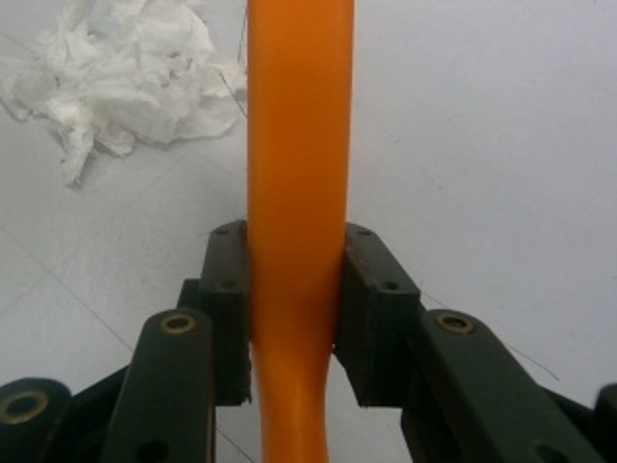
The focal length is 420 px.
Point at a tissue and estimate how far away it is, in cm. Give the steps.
Pixel: (117, 78)
Opposite edges: (12, 113), (213, 45)
Size in pixels = √((213 − 12)² + (113 − 45)²) = 212 px
Real size ≈ 12.6 cm
Distance = focal length × real size / size in pixels = 420 × 12.6 / 212 = 25.0 cm
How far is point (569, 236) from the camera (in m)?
0.19
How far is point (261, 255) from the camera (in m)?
0.09
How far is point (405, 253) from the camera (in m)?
0.18
